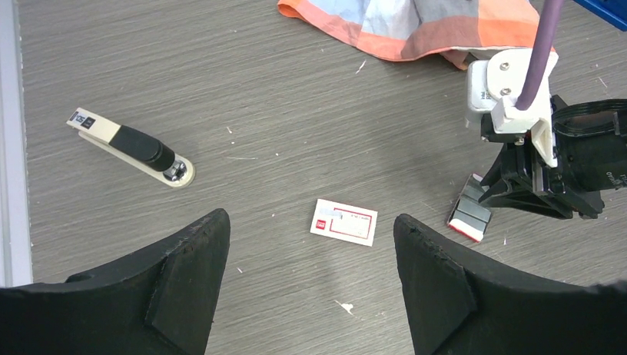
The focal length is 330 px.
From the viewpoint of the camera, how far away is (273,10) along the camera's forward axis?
45.1 centimetres

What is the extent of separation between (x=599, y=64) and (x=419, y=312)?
50.2 cm

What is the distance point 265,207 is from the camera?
1.242 ft

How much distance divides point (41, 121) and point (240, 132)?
249 millimetres

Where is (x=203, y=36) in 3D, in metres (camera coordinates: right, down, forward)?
(-0.147, -0.188, 0.440)

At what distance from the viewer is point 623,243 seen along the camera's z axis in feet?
1.198

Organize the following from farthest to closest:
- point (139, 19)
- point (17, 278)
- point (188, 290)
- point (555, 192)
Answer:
point (139, 19)
point (17, 278)
point (555, 192)
point (188, 290)

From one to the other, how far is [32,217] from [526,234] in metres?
0.562

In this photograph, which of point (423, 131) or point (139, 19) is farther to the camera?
point (139, 19)

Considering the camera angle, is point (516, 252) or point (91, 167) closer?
point (516, 252)

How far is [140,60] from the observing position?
16.96 inches

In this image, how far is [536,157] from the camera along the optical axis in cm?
22.6

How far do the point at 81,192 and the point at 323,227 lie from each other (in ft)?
0.931

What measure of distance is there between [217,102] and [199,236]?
13.21 inches

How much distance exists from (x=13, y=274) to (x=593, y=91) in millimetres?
721

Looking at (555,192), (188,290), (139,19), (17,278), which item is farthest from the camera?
(139,19)

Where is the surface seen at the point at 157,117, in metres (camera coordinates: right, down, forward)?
(-0.192, -0.075, 0.409)

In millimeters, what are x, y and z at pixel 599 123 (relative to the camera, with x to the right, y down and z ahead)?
(189, -36, 216)

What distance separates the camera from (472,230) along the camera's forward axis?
1.176 ft

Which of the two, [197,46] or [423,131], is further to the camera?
[197,46]

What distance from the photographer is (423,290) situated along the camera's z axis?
105mm

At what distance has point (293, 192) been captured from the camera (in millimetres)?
383

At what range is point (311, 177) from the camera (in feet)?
1.272
